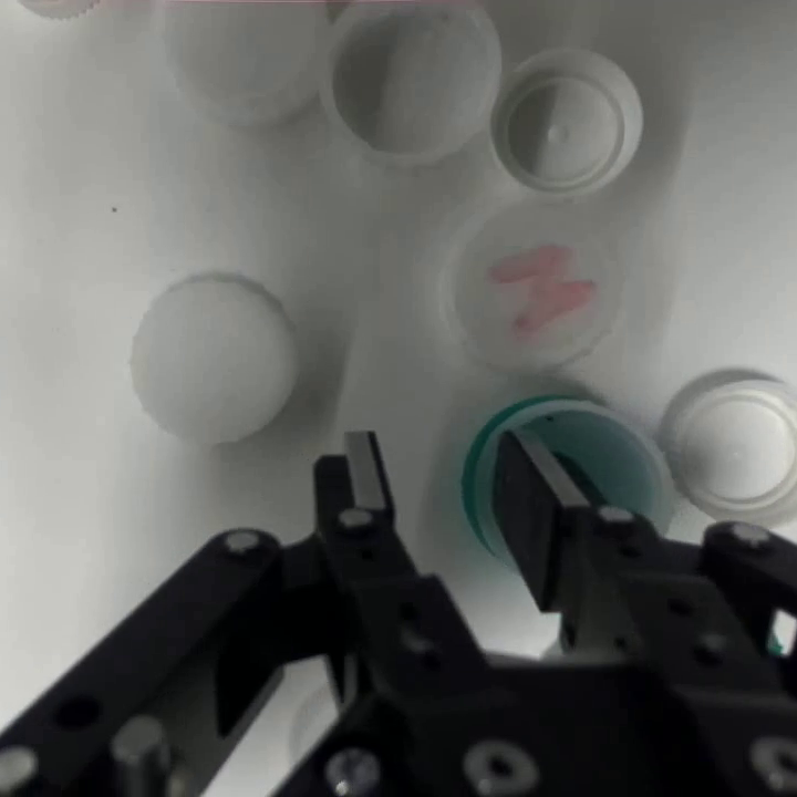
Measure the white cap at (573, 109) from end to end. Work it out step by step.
Physical size ≈ 3.3 cm
Edge pixels: (540, 191), (597, 54)
Apparent size = √((597 - 540)² + (191 - 54)²) = 148 px
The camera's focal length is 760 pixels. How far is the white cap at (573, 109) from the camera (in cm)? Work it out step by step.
Depth = focal length · physical size / apparent size = 760 · 3.3 / 148 = 16.9 cm
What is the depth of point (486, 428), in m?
0.177
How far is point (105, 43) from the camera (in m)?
0.188
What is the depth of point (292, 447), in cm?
18.6
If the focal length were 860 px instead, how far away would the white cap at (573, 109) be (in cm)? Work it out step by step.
Depth = focal length · physical size / apparent size = 860 · 3.3 / 148 = 19.2 cm
